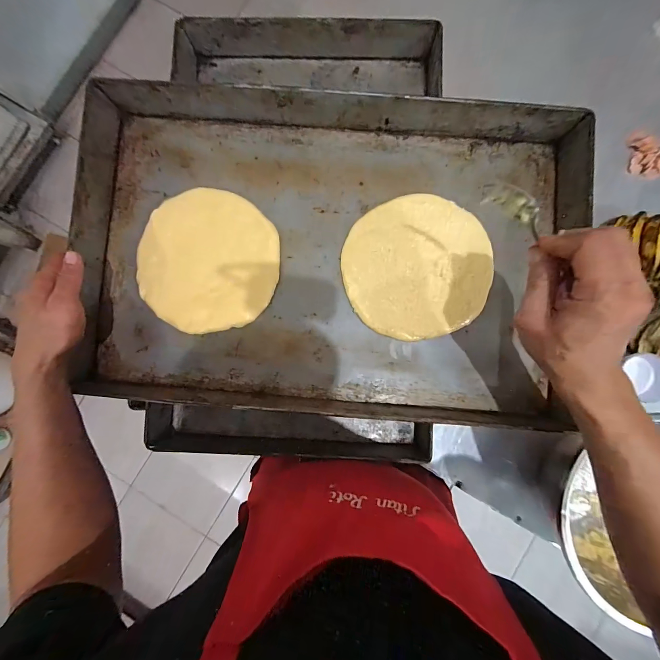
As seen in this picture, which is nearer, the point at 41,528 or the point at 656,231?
the point at 41,528

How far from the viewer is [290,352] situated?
1.512 feet

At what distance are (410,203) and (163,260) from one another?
1.185 ft

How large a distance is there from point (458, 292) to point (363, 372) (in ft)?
0.569

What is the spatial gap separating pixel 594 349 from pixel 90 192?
24.04 inches

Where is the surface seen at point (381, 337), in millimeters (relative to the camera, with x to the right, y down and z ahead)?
(73, 11, 450)

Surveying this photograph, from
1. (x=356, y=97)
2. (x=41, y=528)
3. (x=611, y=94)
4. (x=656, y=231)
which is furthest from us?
(x=611, y=94)

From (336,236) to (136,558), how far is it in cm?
172.4

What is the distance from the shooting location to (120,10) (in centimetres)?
165.4

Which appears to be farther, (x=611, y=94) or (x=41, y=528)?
(x=611, y=94)

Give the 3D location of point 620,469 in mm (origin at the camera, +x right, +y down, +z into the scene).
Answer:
(250, 120, 272)

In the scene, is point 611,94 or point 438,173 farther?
point 611,94

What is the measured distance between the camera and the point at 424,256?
0.444 meters

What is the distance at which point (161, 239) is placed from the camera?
1.495ft

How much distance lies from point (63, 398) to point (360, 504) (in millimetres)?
353

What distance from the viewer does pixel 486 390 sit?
1.458 ft

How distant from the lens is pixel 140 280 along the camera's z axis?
1.490ft

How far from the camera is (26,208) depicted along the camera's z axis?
5.365 ft

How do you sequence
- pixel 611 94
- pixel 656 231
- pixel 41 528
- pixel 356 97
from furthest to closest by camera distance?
1. pixel 611 94
2. pixel 656 231
3. pixel 356 97
4. pixel 41 528

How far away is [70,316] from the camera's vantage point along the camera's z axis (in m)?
0.365

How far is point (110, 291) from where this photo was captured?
1.524ft

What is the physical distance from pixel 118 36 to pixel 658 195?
246.9 centimetres

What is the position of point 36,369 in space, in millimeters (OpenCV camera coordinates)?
(-319, 43, 344)
